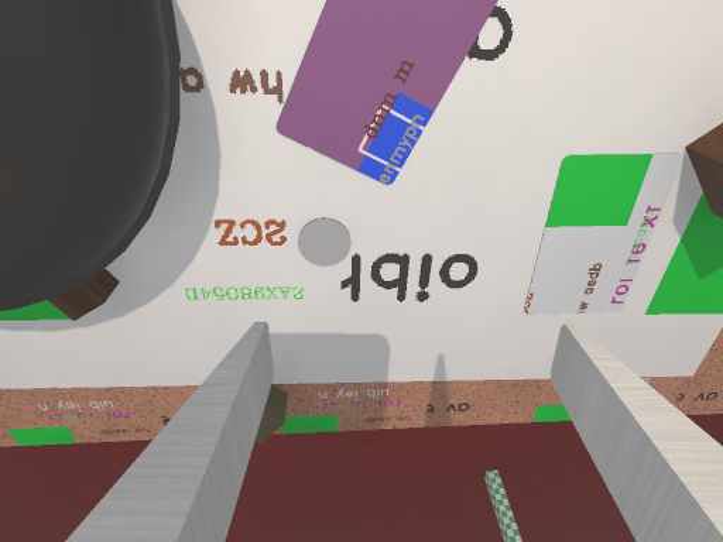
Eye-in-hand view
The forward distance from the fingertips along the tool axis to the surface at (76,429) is 106 millimeters.
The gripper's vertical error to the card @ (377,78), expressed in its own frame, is 55 millimeters up.
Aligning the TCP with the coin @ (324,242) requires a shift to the left.
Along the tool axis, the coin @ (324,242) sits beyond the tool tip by 101 millimeters.
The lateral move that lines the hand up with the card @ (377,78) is 8 millimeters to the left.
